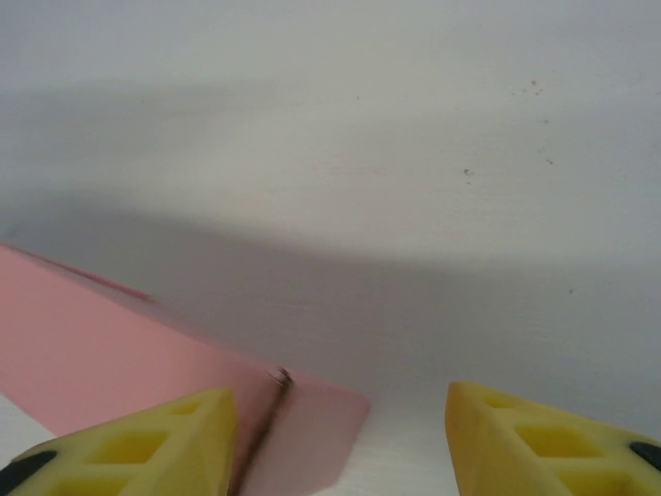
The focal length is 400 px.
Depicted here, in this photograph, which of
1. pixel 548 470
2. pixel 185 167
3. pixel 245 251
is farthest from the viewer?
pixel 185 167

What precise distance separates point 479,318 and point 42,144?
37.8 cm

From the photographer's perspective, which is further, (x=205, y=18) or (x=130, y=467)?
(x=205, y=18)

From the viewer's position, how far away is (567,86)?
0.767 feet

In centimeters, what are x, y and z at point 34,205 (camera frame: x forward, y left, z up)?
(31.5, 23.5, 3.3)

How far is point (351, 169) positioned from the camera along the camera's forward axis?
0.25 m

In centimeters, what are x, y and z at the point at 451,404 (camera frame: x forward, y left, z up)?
(8.9, -2.7, -3.5)

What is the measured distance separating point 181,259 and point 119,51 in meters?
0.25

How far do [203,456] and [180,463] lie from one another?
1.1cm

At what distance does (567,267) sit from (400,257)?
3.18 inches

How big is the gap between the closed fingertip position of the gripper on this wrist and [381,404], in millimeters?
105

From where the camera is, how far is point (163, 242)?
265mm

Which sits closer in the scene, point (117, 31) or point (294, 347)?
point (294, 347)

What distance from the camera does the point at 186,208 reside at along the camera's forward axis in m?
0.27

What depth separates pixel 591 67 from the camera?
23.5cm

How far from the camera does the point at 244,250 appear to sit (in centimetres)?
24.5

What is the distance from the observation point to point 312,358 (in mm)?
207

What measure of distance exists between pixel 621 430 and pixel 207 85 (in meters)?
0.33

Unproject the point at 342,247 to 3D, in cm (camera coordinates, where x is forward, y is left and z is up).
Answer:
(22.9, -0.6, 0.0)

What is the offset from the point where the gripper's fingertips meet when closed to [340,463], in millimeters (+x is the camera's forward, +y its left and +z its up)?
(85, -2, -61)

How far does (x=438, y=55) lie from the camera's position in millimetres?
269

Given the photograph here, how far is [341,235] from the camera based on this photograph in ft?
0.76

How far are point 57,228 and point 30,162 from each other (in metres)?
0.09

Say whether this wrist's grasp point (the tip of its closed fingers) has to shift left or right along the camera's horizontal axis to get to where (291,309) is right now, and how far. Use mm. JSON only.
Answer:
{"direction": "left", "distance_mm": 23}

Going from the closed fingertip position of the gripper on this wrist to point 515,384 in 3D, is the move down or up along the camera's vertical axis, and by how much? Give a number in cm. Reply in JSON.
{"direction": "down", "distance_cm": 2.6}

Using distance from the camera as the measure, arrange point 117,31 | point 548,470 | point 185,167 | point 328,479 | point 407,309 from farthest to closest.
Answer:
point 117,31, point 185,167, point 407,309, point 328,479, point 548,470

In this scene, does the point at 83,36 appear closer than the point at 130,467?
No
